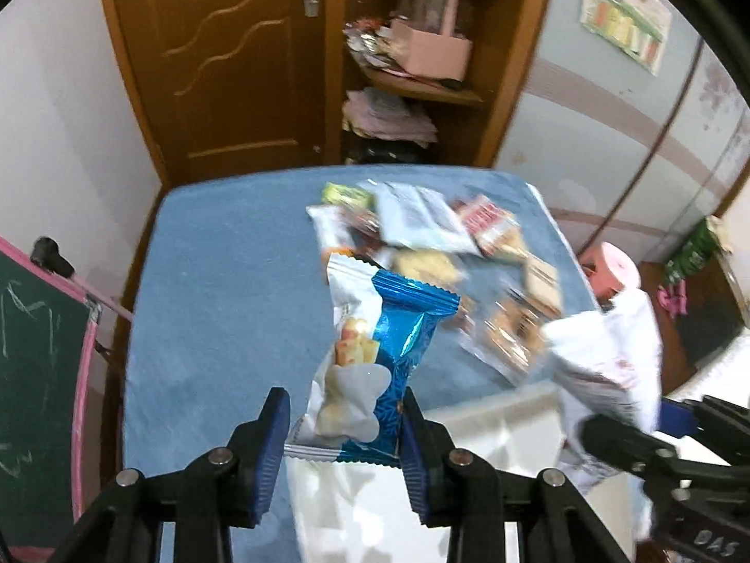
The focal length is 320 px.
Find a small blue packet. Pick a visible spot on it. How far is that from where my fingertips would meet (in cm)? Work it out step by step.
Where the fingertips would meet: at (334, 400), depth ≈ 13.1 cm
Small blue packet: at (388, 317), depth ≈ 10.7 cm
Forward = object depth − fingertip depth = 10.7 − 13.1 = -2.4 cm
Right of the fingertips ≈ 1.8 cm
Down from the fingertips ≈ -3.5 cm
Total distance = √(forward² + right² + down²) = √((-2.4)² + 1.8² + (-3.5)²) = 4.6 cm
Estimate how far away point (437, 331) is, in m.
0.361
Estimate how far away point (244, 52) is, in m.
0.892
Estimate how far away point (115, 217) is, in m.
1.001
